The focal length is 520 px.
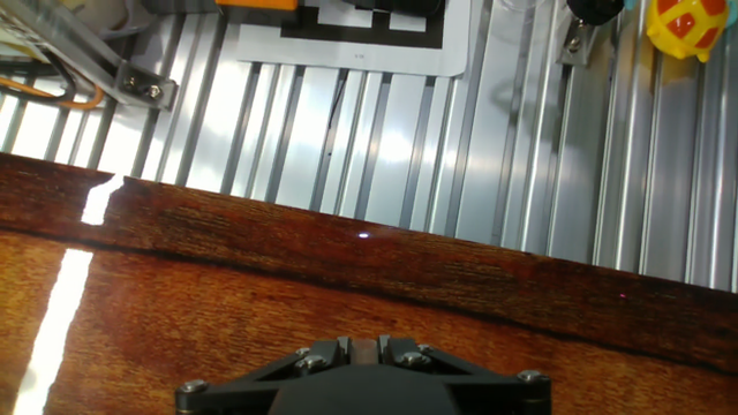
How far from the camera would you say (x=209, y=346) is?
0.431 m

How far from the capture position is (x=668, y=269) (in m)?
0.442

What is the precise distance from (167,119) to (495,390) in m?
0.427

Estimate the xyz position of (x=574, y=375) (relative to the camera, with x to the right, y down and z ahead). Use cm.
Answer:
(16.4, 14.0, 42.4)

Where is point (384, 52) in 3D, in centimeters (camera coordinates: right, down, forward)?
(1.1, -13.9, 48.2)

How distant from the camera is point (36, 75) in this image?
47.9cm

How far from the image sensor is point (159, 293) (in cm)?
44.0

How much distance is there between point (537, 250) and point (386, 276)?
131 mm

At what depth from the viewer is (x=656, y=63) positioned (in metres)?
0.480

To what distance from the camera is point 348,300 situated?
1.435 feet

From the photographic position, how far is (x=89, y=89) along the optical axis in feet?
1.500

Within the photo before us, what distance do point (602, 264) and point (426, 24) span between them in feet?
0.871

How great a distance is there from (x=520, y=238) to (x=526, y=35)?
0.626ft

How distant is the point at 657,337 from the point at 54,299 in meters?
0.502

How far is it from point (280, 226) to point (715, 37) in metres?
0.402

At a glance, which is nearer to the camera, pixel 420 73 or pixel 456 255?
pixel 456 255

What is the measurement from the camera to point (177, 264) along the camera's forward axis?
44.4cm

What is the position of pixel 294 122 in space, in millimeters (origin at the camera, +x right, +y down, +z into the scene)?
(-71, -72, 471)

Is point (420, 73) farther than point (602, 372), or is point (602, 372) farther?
point (420, 73)

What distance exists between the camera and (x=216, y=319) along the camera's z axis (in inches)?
17.12
